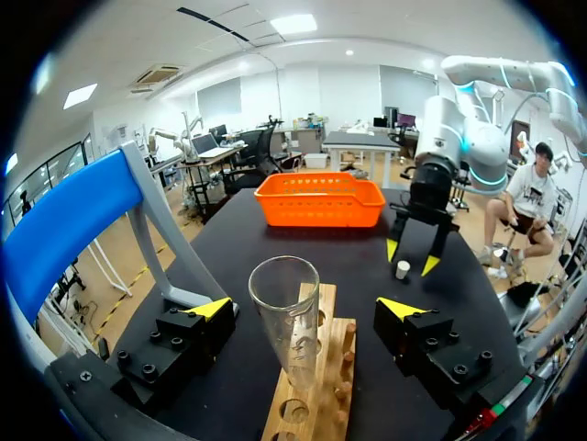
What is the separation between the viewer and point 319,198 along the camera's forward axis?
1.313 ft

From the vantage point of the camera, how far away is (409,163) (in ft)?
12.414

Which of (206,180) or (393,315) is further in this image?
(206,180)

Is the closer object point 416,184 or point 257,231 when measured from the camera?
point 416,184

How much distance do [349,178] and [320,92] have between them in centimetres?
484.3

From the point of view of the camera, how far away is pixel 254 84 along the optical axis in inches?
163.33

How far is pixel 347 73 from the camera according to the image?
11.926ft

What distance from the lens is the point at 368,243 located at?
39.3 centimetres

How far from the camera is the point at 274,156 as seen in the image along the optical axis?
2515 mm

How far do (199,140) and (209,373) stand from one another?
2.313 metres

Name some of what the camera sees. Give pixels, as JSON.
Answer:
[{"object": "clear glass test tube", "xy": [286, 313]}, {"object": "wooden rack", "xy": [307, 404]}]

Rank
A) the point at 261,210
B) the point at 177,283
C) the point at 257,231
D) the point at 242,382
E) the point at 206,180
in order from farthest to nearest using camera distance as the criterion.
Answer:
the point at 206,180
the point at 261,210
the point at 257,231
the point at 177,283
the point at 242,382

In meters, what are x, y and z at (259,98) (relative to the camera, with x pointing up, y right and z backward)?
(3.601, -1.201, -4.383)

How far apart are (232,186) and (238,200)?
1.177m

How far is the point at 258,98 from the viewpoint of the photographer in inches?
172.33

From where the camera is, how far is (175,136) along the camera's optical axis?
6.470ft

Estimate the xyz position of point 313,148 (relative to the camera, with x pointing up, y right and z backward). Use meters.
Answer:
(1.595, 0.205, -3.588)

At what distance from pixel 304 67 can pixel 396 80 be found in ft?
7.991
